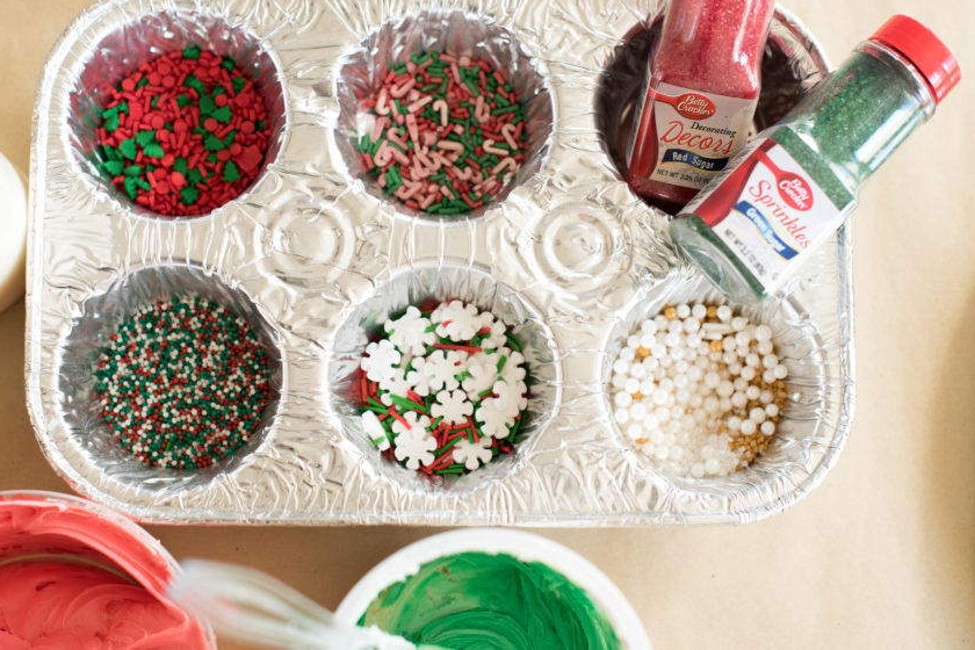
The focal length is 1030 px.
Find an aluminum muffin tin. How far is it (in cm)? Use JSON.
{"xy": [406, 255], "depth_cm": 34.6}
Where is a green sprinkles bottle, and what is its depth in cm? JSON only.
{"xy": [814, 163], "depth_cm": 31.0}
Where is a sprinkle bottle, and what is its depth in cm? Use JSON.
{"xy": [710, 43], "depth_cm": 32.0}
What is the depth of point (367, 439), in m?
0.354
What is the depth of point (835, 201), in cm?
30.9
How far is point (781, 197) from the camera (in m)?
0.311
